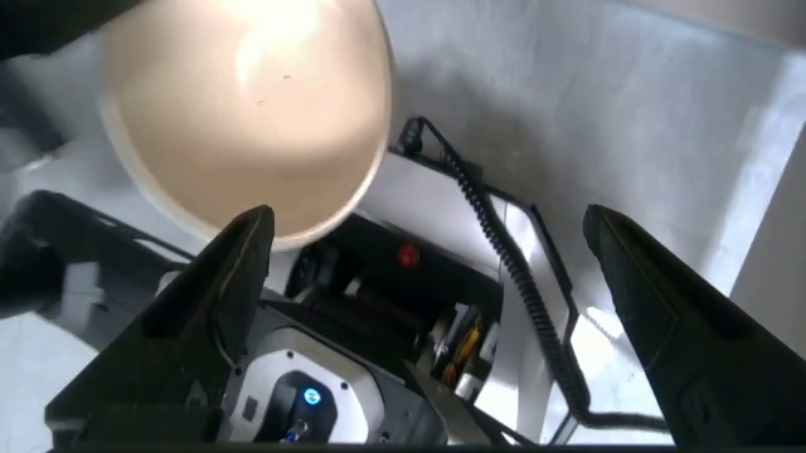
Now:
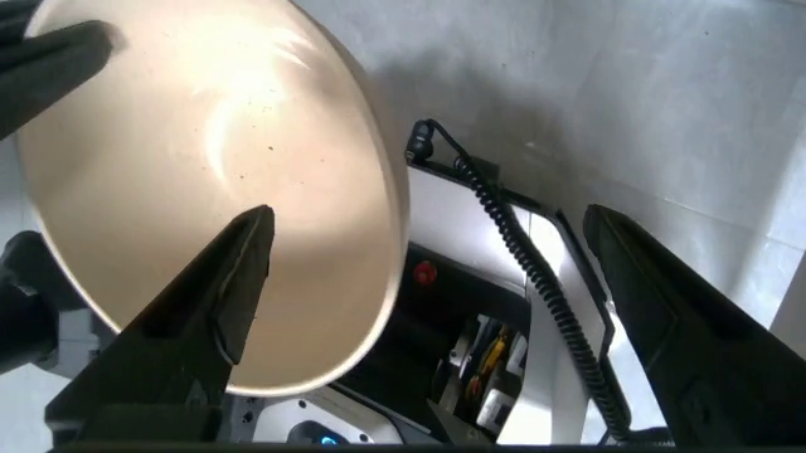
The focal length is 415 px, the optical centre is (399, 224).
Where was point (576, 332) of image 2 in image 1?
[542, 314]
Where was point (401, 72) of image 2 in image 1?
[397, 79]
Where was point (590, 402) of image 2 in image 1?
[553, 382]
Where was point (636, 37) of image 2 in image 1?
[609, 60]
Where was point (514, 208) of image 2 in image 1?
[492, 197]
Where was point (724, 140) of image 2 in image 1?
[684, 156]
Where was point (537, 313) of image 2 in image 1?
[508, 295]
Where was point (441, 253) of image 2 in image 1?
[424, 238]
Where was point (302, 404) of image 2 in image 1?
[290, 354]
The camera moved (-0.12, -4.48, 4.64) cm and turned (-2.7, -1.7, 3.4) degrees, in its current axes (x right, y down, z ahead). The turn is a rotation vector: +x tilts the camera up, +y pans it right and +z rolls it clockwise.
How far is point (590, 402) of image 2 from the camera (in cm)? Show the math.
Match in image 1: (553, 382)
Lens distortion: small
Corrected for the turn = (553, 382) rotated by (2.7, 1.7, -3.4) degrees = (573, 352)
Parallax in y = 352 - 402 = -50 px
Pixels from centre = 352 - 224 = 128 px
Depth = (focal length · move down - pixels from centre · move ahead) / parallax = (415 · (-4.48) - 128 · 4.64) / (-50) = (-1859.2 - 593.92) / (-50) = -2453.12 / (-50) = 49.1 cm
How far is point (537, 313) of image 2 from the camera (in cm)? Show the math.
Match in image 1: (508, 295)
Lens distortion: small
Corrected for the turn = (508, 295) rotated by (2.7, 1.7, -3.4) degrees = (524, 269)
Parallax in y = 269 - 313 = -44 px
Pixels from centre = 269 - 224 = 45 px
Depth = (focal length · move down - pixels from centre · move ahead) / parallax = (415 · (-4.48) - 45 · 4.64) / (-44) = (-1859.2 - 208.8) / (-44) = -2068 / (-44) = 47.0 cm
